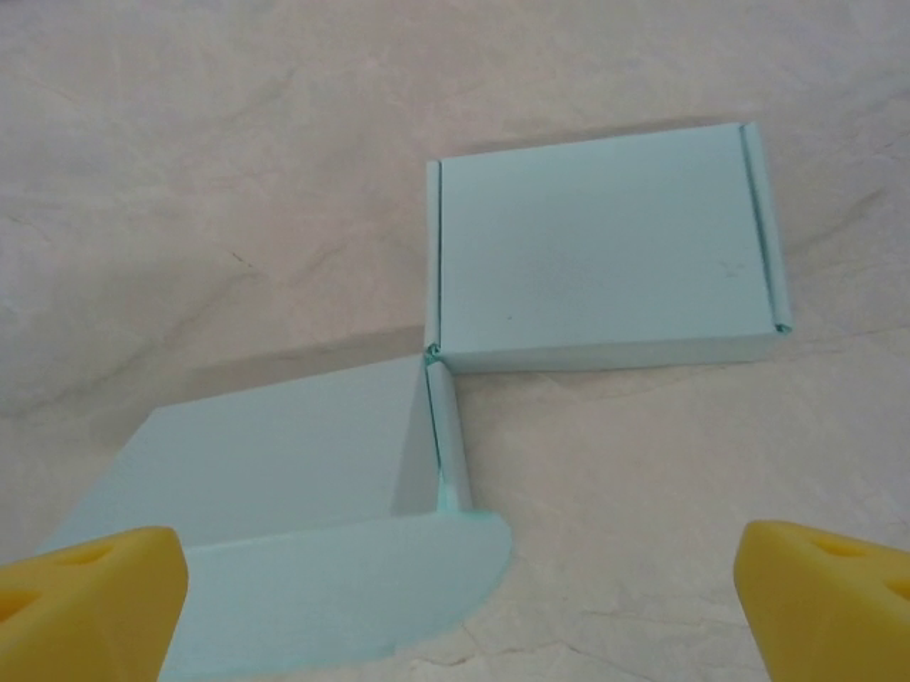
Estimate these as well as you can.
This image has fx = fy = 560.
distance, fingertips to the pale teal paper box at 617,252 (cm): 18.8
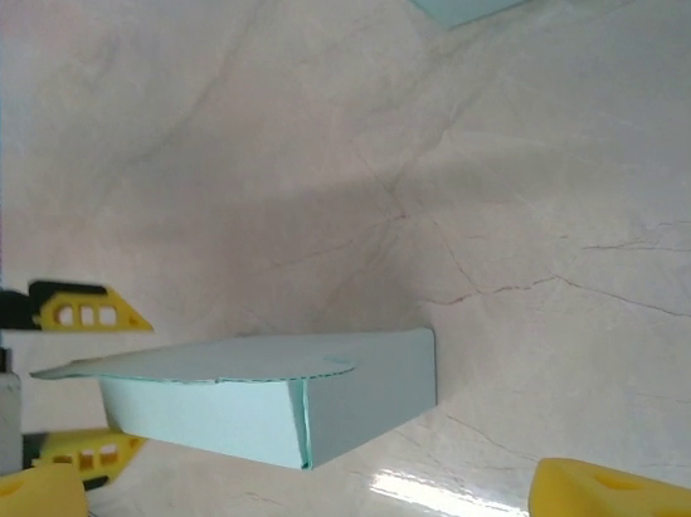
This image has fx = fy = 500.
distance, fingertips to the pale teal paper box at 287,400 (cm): 8.5
